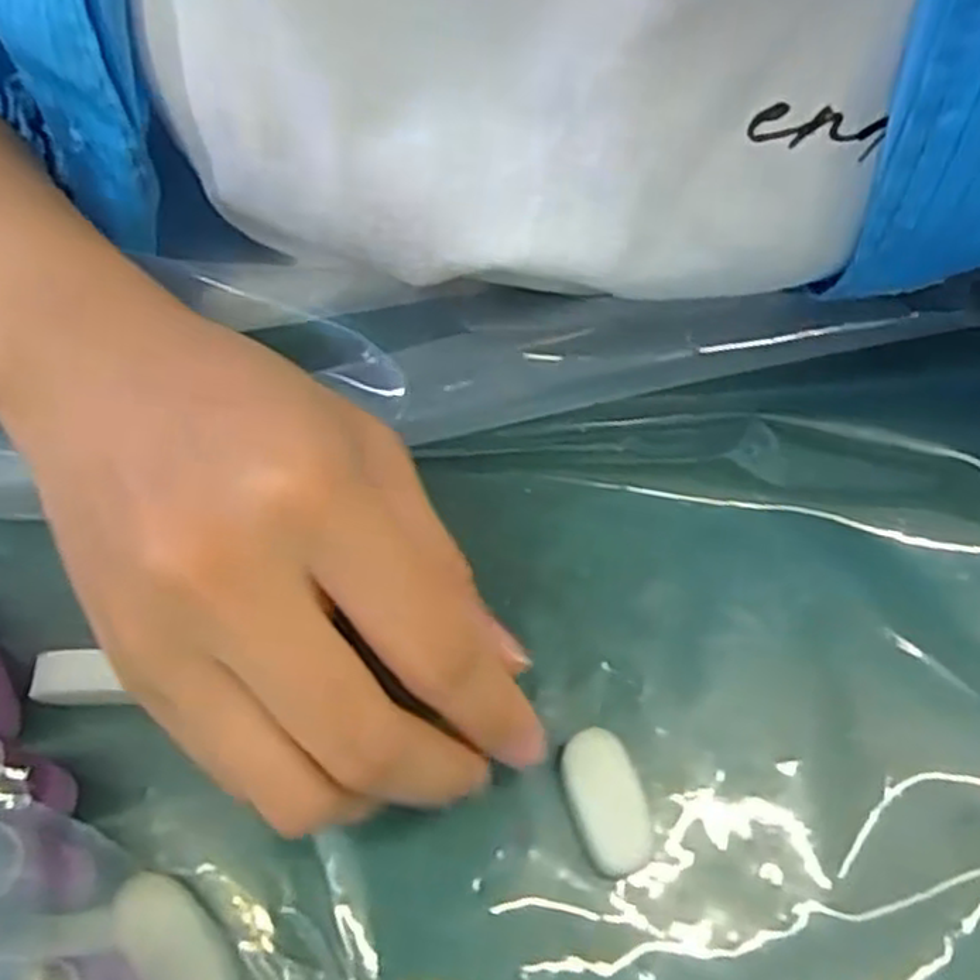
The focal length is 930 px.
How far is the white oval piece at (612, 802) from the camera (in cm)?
22.3
